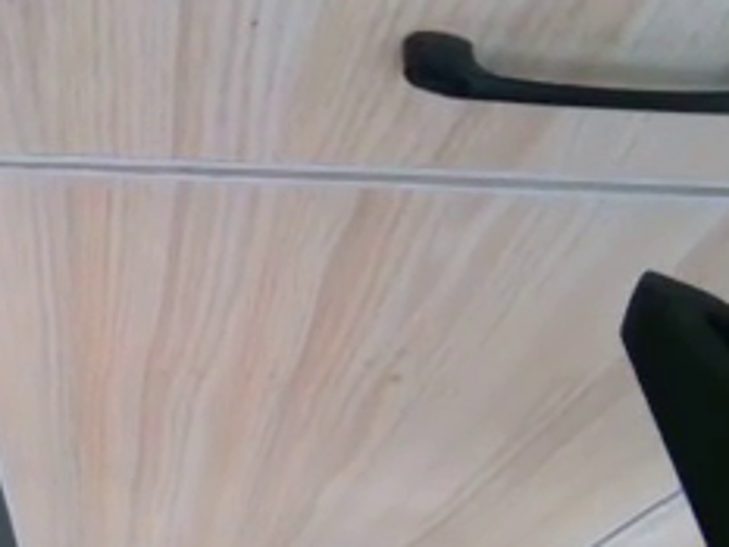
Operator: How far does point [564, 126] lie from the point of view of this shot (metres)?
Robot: It's about 0.414m away.
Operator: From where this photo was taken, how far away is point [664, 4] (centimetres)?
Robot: Point [664, 4] sits about 36.5cm away.
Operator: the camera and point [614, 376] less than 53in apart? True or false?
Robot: True.
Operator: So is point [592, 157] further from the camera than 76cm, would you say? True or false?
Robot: False.
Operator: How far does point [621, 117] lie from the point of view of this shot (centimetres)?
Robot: Somewhere near 41.4cm.
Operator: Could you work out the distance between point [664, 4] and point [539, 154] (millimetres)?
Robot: Approximately 80mm.
